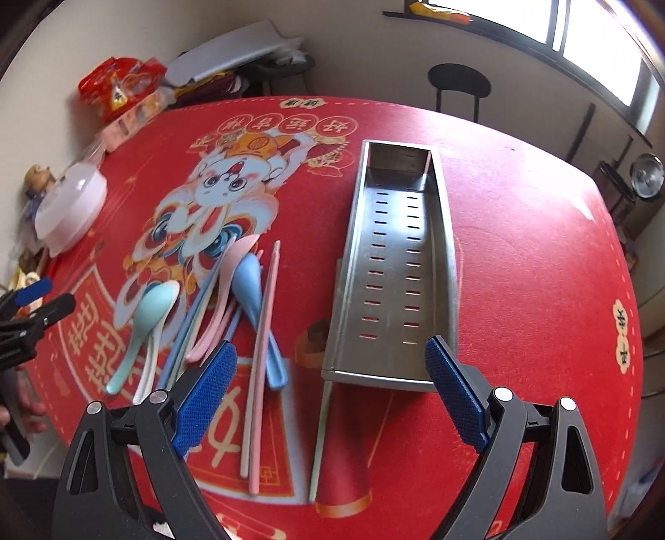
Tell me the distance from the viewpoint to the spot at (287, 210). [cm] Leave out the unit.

30.0

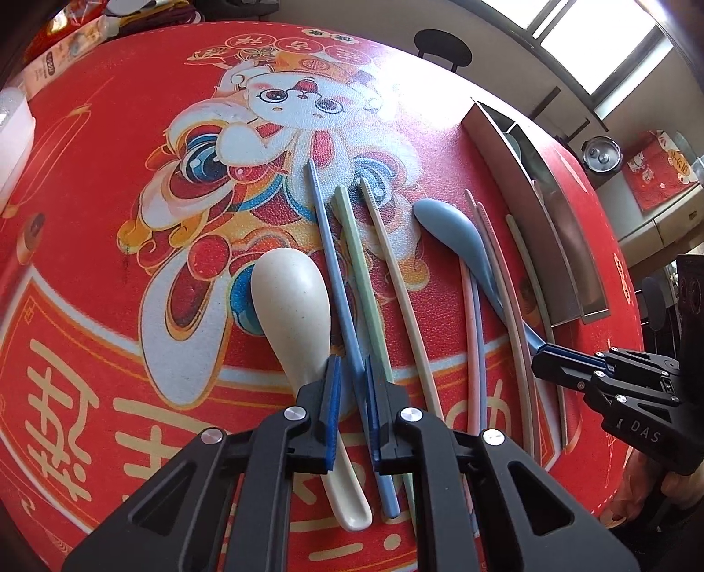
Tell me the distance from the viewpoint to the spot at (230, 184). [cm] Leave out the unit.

15.1

